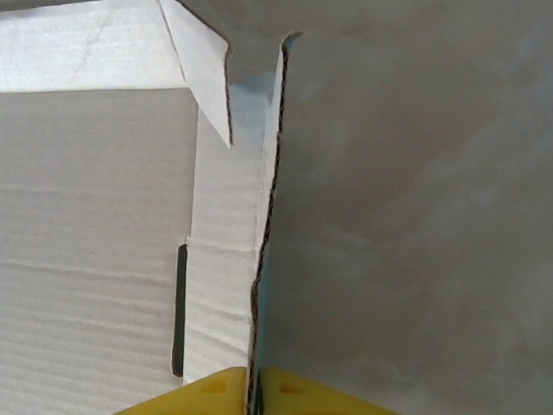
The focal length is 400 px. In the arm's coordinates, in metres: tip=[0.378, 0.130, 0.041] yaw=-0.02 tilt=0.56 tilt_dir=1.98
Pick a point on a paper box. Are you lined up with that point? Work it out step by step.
Paper box: pixel (95, 145)
Where the gripper would land: (277, 356)
Error right in the picture ≈ -0.063 m
Error up in the picture ≈ 0.071 m
Picture right, in the arm's axes = (cos(yaw), sin(yaw)) = (cos(-0.02), sin(-0.02)) = (1.000, -0.020)
Picture up, in the arm's axes = (-sin(yaw), cos(yaw)) = (0.020, 1.000)
Move = error right × picture right + error up × picture up = -0.063 × (1.000, -0.020) + 0.071 × (0.020, 1.000) = (-0.062, 0.072) m
Target = tip + move = (0.378, 0.130) + (-0.062, 0.072) = (0.316, 0.202) m
Length of the move = √((-0.062)² + 0.072²) = 0.095 m
Lined up (within 0.02 m)? 0.095 ≥ 0.02, so no
